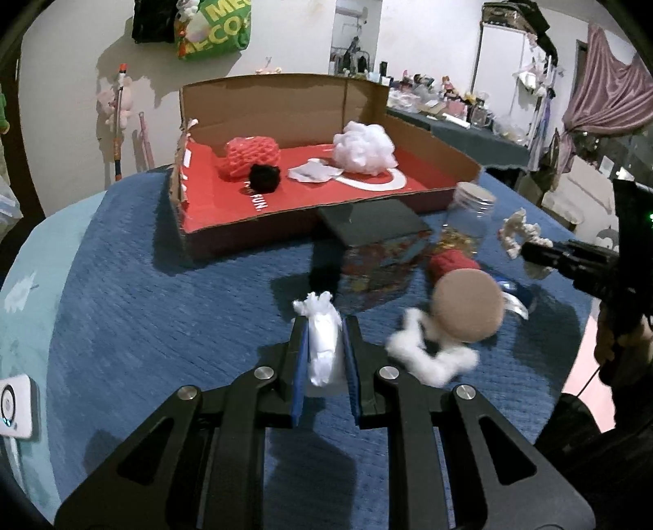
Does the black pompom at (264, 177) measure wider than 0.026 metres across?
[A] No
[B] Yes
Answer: B
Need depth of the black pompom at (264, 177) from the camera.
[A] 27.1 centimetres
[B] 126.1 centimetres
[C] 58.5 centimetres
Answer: A
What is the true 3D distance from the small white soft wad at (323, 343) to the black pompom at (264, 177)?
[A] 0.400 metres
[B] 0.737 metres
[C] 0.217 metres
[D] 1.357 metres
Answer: C
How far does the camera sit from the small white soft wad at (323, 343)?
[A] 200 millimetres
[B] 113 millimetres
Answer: B
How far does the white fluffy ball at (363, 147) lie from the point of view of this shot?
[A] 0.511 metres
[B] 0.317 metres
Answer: B
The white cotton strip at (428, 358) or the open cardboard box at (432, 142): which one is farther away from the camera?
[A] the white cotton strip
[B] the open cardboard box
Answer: B
